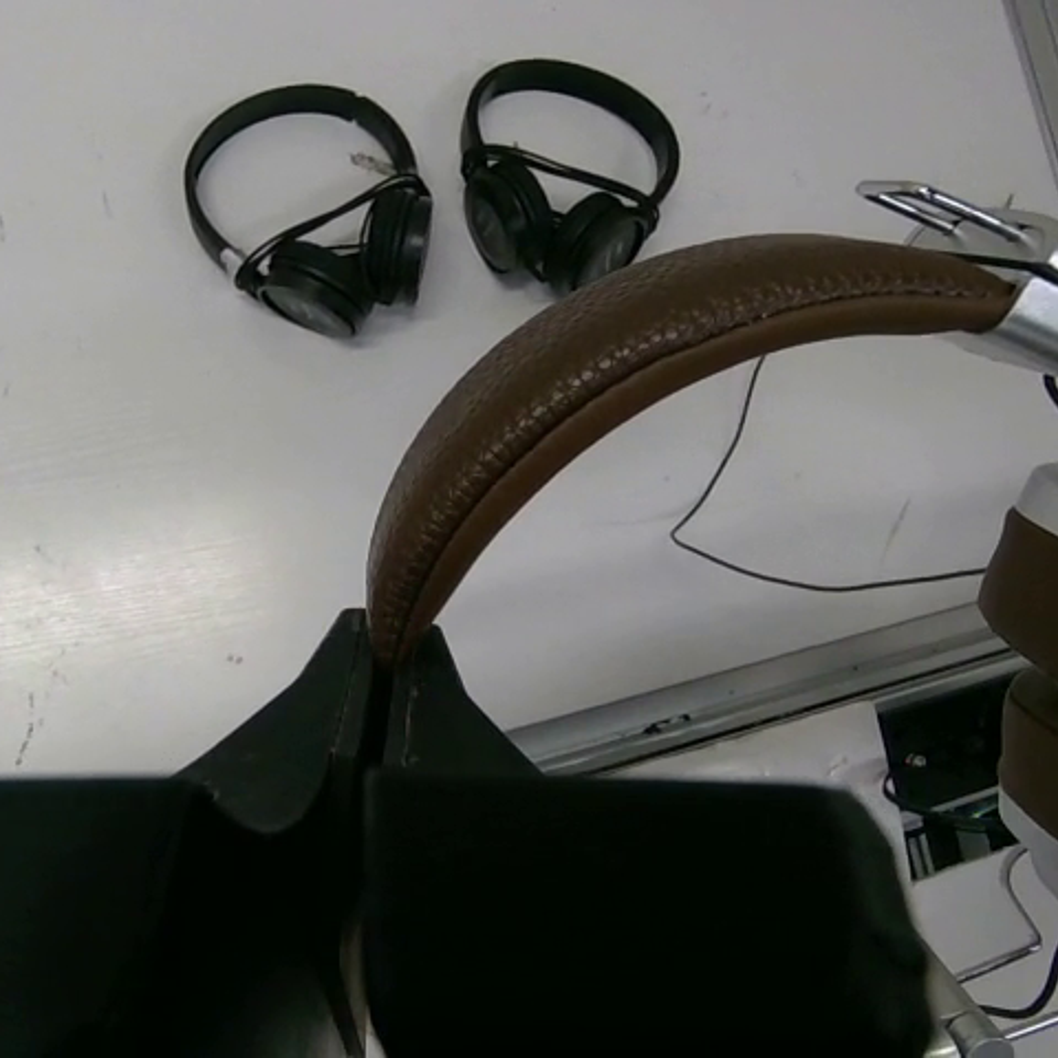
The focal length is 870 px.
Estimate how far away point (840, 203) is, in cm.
64.8
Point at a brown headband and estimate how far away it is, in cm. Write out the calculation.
Location: (679, 318)
Edges: (374, 540), (897, 247)
Size in pixels = √((897 - 374)² + (540 - 247)²) = 599 px
True size ≈ 7.6 cm
Depth = focal length · true size / size in pixels = 870 · 7.6 / 599 = 11.0 cm
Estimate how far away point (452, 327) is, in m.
0.575
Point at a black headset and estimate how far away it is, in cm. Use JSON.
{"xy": [322, 287], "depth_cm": 49.8}
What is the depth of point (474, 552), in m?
0.113
